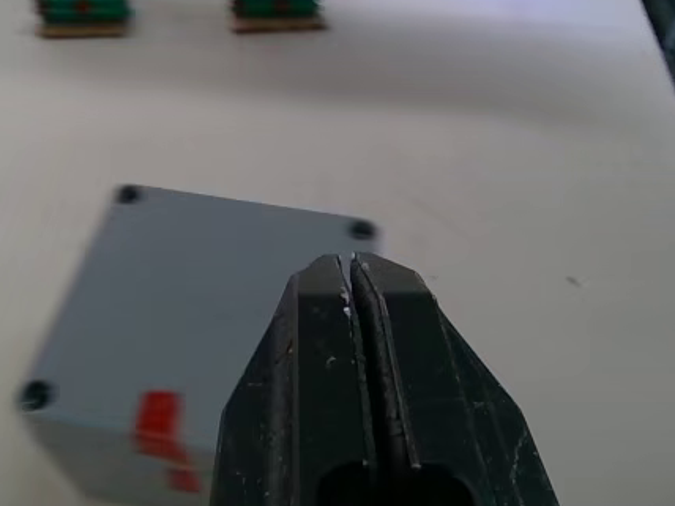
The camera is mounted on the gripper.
Q1. what depth is the spot at 130,494 at
I need it in millimeters. Format: JSON
A1. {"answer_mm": 160}

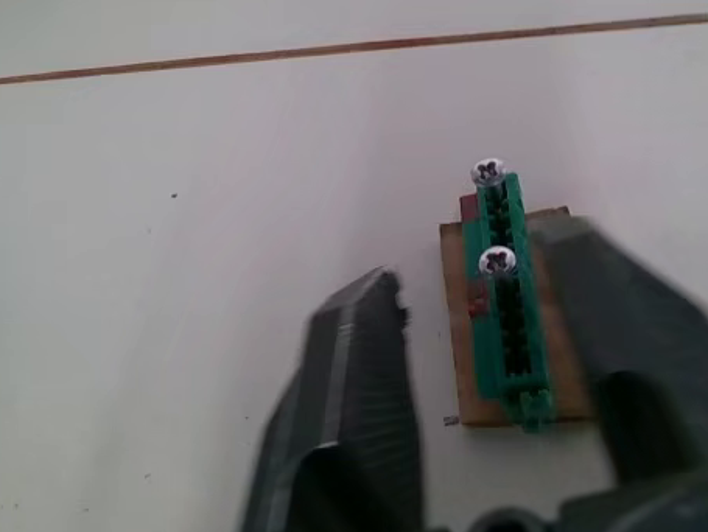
Q2. what depth is the spot at 508,403 at
I need it in millimeters. Format: JSON
A2. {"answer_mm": 94}

